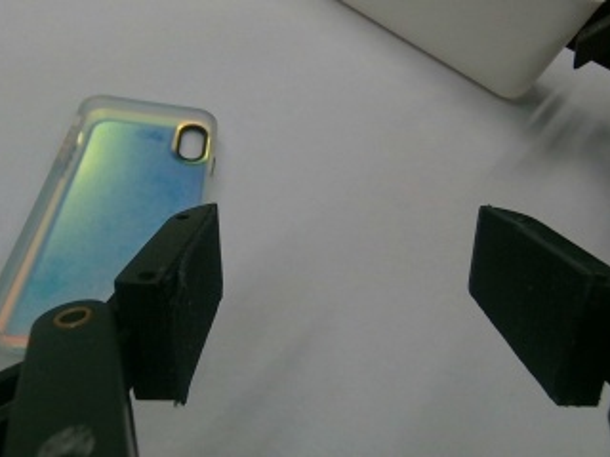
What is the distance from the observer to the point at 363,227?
9.21 inches

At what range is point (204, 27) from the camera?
32.4 centimetres

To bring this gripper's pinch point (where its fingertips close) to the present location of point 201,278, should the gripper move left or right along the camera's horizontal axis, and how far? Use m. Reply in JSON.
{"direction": "left", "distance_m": 0.032}

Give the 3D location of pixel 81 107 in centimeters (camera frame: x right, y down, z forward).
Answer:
(-12.9, -7.0, 23.7)

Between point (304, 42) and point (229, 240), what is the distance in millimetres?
217

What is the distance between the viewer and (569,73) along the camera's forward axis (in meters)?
0.441

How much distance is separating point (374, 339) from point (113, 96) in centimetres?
20.7

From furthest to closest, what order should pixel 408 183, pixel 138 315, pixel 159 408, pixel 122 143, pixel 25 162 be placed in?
pixel 408 183, pixel 122 143, pixel 25 162, pixel 159 408, pixel 138 315

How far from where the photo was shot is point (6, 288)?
0.165 m

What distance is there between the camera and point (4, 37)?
0.851ft

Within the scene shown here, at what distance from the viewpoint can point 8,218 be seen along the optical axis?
184 millimetres

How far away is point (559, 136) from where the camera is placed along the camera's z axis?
13.96 inches

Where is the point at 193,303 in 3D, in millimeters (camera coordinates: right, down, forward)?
(-23, 15, 84)

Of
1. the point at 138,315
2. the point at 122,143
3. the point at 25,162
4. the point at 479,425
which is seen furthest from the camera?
the point at 122,143

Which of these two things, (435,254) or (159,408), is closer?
(159,408)

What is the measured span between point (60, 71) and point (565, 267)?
0.285 m

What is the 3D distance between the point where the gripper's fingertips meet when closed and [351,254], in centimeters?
11.1

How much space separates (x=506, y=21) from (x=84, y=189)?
1.091 ft

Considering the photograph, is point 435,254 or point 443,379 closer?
point 443,379

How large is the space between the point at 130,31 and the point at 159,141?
0.120m

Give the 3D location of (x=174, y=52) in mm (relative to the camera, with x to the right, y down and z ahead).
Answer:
(-93, -126, 294)

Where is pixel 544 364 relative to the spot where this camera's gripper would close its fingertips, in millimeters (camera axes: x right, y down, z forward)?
(37, 25, -31)

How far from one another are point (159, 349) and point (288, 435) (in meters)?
0.105

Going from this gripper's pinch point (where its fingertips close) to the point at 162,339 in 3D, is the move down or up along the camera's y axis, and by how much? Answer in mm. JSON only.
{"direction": "down", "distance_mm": 18}

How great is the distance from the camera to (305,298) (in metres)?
0.197

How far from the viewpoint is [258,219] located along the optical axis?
219mm

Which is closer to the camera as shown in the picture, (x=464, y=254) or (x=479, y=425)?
(x=479, y=425)
